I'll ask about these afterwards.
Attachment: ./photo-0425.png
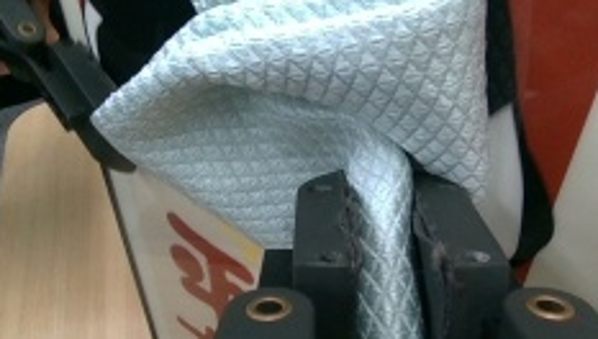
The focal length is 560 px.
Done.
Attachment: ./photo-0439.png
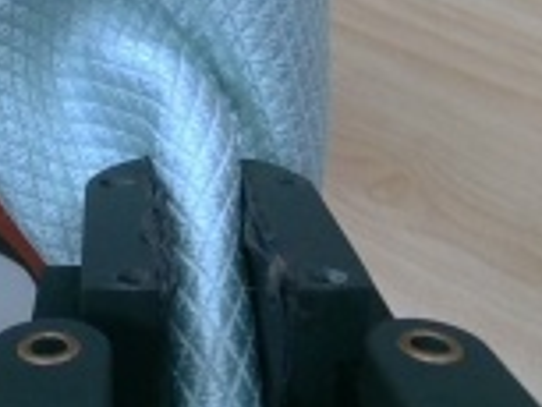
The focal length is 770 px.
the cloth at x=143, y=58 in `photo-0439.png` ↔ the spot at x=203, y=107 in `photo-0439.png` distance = 1.0 cm
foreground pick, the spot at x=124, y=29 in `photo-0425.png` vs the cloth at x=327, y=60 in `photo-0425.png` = The cloth at x=327, y=60 in `photo-0425.png`
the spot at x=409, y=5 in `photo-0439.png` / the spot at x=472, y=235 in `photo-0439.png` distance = 10.1 cm
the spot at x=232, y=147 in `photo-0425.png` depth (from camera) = 10.4 cm
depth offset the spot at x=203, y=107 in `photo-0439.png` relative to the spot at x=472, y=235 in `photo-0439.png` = -16.6 cm
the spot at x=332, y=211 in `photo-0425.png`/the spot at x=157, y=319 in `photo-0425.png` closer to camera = The spot at x=332, y=211 in `photo-0425.png`
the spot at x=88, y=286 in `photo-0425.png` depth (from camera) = 33.6 cm
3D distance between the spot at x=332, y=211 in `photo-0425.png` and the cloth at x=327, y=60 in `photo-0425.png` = 2.3 cm
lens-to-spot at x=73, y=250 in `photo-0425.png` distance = 35.5 cm
